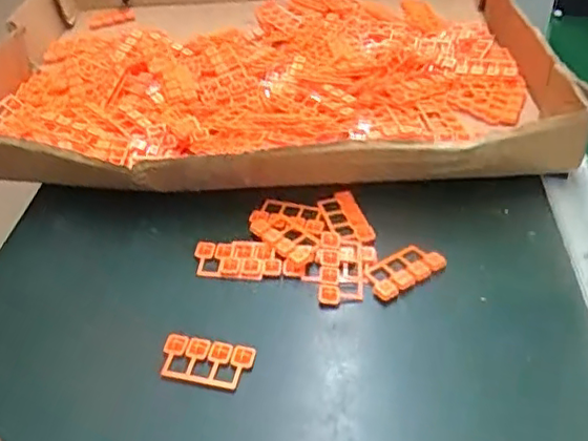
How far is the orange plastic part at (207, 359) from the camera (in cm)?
36.6
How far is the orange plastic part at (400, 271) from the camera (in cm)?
41.4
